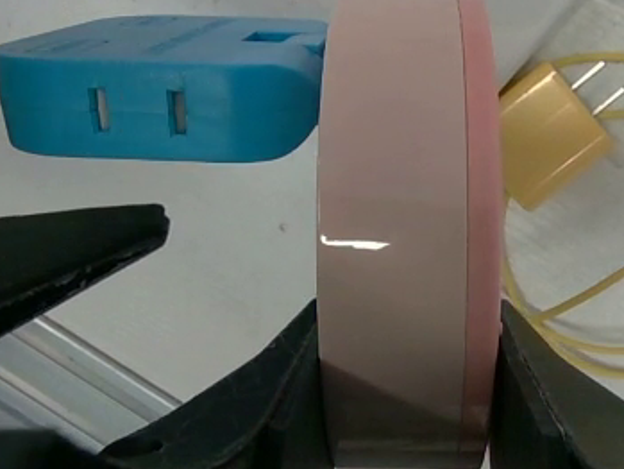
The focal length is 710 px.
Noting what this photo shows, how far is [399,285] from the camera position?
0.10 meters

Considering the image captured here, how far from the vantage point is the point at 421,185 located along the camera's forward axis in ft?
0.34

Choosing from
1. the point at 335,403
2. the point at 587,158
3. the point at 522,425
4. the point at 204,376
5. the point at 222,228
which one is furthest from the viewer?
the point at 204,376

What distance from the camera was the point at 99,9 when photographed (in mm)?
337

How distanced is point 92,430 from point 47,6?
0.22 metres

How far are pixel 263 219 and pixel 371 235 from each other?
0.763 feet

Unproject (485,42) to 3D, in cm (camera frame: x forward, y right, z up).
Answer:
(11.1, 2.8, 3.1)

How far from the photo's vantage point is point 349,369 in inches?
4.34

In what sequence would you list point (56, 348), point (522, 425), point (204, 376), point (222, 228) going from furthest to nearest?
point (56, 348) > point (204, 376) > point (222, 228) > point (522, 425)

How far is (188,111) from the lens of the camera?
0.12 m

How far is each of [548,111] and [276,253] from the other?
145 millimetres

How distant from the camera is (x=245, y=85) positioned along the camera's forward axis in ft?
0.37

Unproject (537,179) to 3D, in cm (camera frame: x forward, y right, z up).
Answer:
(25.6, 8.5, 2.1)

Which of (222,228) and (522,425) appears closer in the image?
(522,425)

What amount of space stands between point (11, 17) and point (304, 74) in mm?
287

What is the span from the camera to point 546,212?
0.28 metres

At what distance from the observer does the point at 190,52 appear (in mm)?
119

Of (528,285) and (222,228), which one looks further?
(222,228)

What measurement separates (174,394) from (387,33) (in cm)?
30.0

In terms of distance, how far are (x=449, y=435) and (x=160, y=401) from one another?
289 millimetres

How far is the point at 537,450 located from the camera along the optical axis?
81mm

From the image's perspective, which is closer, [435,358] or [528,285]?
[435,358]

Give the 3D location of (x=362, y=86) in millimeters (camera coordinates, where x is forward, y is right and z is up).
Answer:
(108, 8, 23)
